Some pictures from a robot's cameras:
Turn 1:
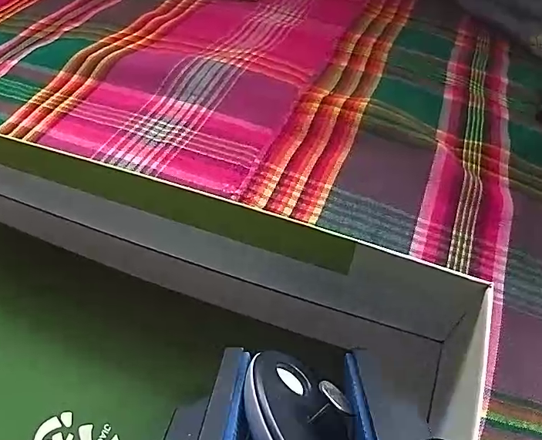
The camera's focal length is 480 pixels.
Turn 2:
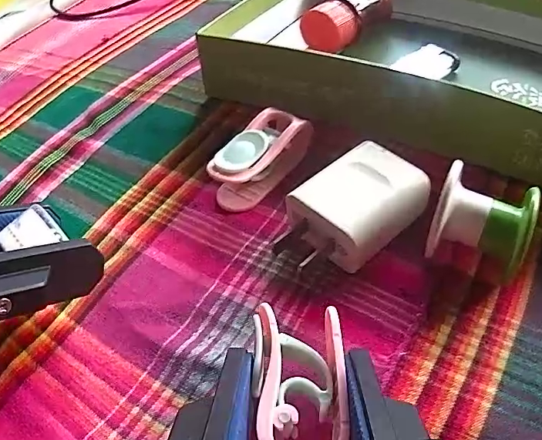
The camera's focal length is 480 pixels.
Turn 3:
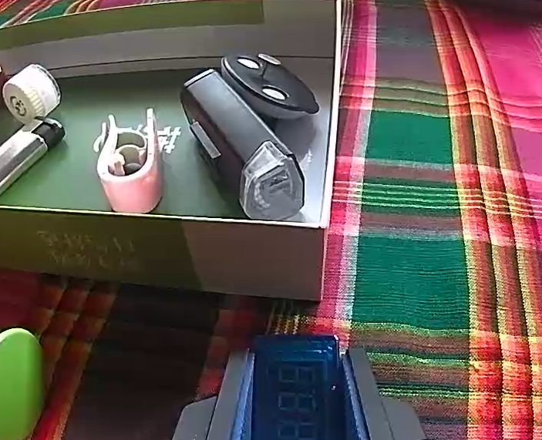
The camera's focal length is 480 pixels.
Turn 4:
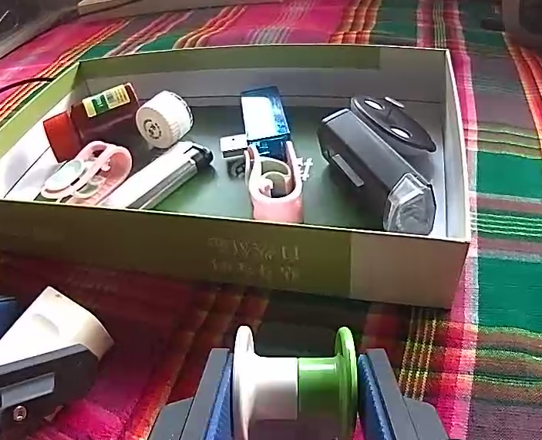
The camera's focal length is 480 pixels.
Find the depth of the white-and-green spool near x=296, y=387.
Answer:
approx. 11.0 centimeters
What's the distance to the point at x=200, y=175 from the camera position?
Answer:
approx. 23.4 centimeters
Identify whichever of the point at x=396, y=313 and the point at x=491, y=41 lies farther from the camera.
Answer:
the point at x=491, y=41
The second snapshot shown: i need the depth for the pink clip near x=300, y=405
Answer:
approx. 11.2 centimeters
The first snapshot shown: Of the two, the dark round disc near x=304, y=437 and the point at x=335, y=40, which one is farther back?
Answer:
the point at x=335, y=40
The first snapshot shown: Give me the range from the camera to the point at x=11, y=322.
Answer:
approx. 13.6 centimeters
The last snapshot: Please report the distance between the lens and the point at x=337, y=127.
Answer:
approx. 20.3 centimeters
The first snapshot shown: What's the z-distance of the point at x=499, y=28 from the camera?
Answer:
approx. 30.7 centimeters
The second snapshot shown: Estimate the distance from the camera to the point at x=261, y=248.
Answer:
approx. 16.7 centimeters
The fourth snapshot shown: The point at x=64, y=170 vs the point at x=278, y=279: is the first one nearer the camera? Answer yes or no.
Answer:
no
